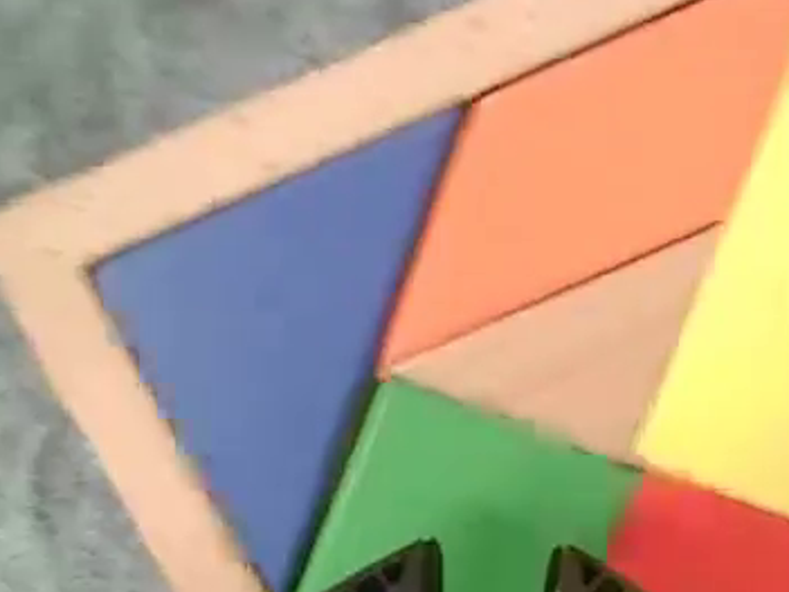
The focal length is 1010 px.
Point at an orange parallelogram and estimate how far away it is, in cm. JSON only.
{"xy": [612, 149], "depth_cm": 13.1}
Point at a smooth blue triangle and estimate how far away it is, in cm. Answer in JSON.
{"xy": [264, 352], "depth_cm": 13.1}
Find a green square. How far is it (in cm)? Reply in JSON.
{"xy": [466, 476], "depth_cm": 13.6}
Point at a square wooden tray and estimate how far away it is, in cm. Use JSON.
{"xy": [455, 77], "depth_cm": 12.8}
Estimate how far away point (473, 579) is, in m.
0.139
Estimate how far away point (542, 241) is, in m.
0.132
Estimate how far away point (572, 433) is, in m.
0.137
